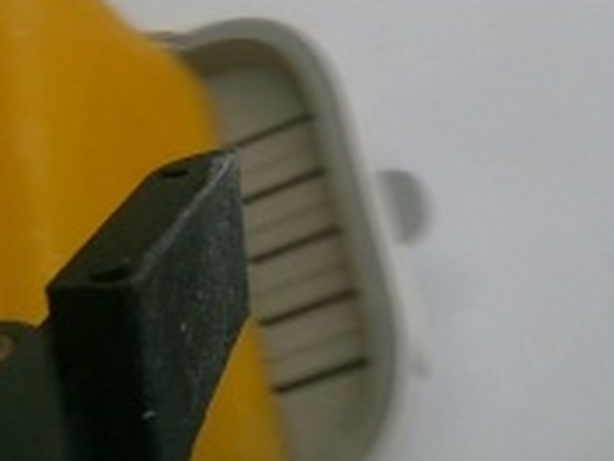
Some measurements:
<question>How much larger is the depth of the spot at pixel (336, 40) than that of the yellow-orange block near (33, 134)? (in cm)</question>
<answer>11.6</answer>
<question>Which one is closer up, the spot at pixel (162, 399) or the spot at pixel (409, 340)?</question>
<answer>spot at pixel (162, 399)</answer>
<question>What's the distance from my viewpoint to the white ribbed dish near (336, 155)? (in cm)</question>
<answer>20.0</answer>
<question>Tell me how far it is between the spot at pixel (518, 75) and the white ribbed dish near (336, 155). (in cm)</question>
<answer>10.6</answer>
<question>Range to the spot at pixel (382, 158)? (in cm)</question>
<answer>24.9</answer>
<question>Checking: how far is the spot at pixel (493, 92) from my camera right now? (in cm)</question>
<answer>26.6</answer>
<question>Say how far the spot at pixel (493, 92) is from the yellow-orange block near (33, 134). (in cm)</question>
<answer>16.7</answer>
